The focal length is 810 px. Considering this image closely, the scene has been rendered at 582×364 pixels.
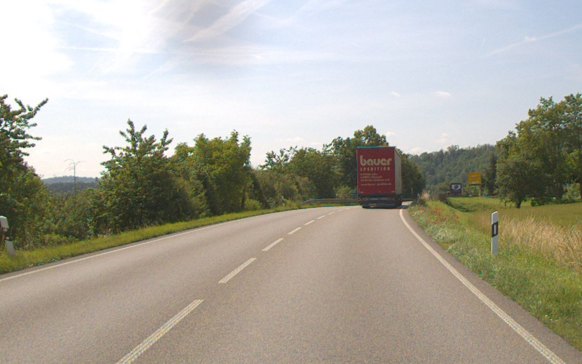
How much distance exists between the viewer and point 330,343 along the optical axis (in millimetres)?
7736

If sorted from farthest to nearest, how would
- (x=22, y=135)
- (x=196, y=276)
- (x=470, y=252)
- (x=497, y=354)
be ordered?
(x=22, y=135), (x=470, y=252), (x=196, y=276), (x=497, y=354)

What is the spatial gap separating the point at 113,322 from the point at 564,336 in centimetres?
486

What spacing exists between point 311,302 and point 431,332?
2359 millimetres

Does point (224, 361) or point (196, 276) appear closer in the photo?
point (224, 361)

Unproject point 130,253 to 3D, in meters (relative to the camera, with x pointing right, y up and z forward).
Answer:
(-3.62, -1.55, 18.55)

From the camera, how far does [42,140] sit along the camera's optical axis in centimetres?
3546

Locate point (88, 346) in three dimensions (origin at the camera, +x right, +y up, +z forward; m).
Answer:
(-1.88, -1.45, 7.63)

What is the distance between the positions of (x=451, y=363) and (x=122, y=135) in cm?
3300

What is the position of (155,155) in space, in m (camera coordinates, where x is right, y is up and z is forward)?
(-6.30, 1.21, 38.28)

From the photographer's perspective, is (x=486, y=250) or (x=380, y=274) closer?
(x=380, y=274)

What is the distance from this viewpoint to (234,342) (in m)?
7.80

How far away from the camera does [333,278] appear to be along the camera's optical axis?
1293 centimetres

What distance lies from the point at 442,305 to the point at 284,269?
180 inches

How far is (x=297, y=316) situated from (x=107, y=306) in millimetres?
2496

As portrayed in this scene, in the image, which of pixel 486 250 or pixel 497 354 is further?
pixel 486 250

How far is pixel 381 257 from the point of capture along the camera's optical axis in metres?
16.4

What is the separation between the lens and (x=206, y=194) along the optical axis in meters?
47.9

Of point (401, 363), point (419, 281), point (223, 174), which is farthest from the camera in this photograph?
point (223, 174)

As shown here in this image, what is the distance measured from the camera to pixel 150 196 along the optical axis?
37.1 m

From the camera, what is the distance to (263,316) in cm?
922

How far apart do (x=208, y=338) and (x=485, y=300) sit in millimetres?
4182

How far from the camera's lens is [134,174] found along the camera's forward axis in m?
37.7
